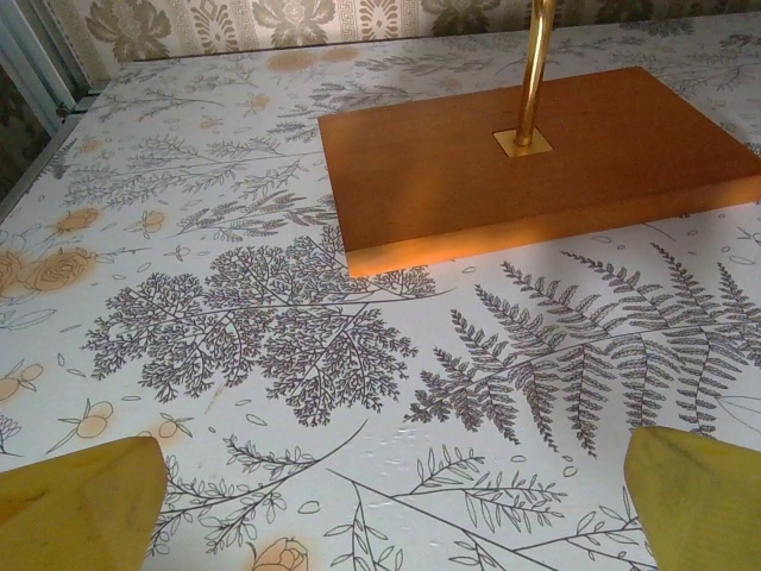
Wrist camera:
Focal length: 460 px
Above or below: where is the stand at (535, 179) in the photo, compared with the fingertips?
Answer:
above
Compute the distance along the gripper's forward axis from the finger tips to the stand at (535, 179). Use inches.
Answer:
6 in
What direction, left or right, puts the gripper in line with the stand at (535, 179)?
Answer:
right
